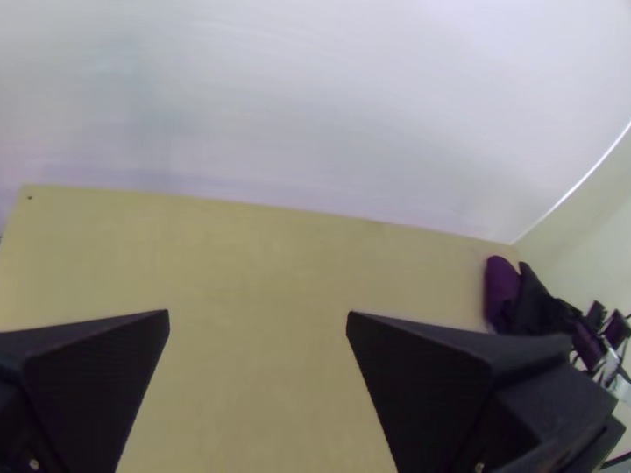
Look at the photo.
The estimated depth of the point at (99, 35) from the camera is 268 mm.
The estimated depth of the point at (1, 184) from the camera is 383 mm.
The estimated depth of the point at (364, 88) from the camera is 450 mm.
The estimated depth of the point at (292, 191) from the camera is 620 mm.
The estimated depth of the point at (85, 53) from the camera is 280 mm.
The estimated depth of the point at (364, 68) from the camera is 420 mm.
